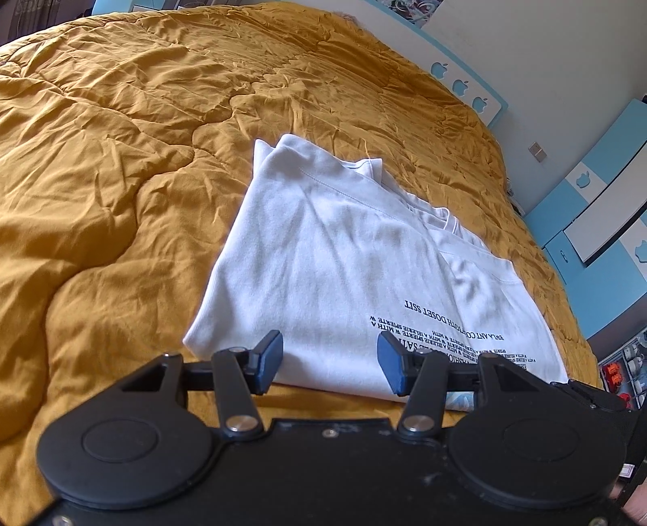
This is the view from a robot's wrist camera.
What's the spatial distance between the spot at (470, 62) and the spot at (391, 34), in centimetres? 54.2 centimetres.
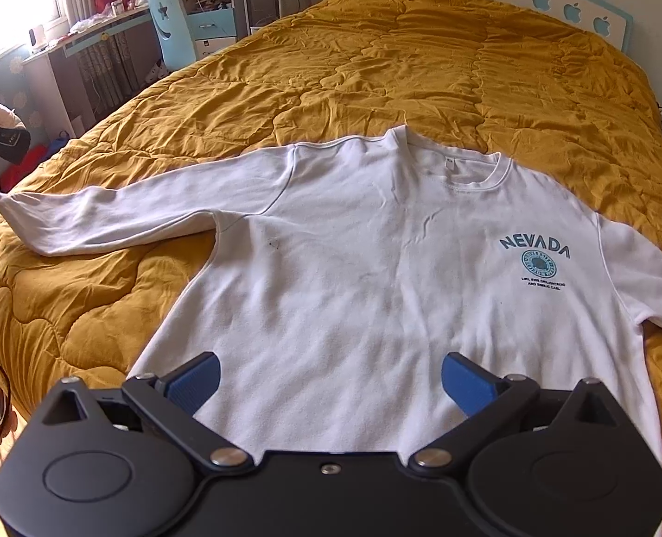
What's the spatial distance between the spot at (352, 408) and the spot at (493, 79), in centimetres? 99.7 centimetres.
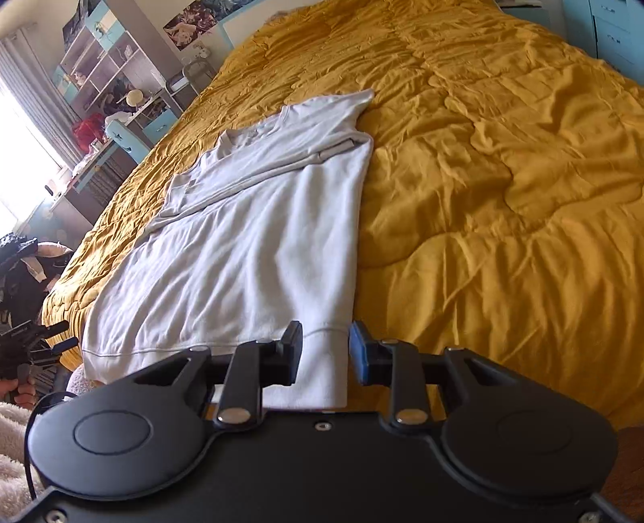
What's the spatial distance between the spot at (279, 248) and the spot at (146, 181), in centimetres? 81.0 centimetres.
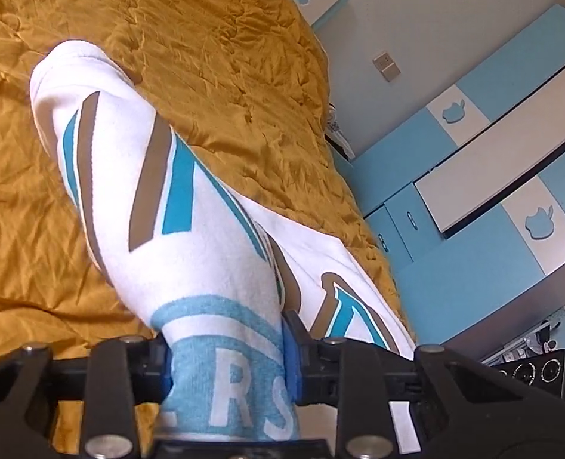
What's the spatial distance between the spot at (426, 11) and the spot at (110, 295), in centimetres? 214.6 centimetres.
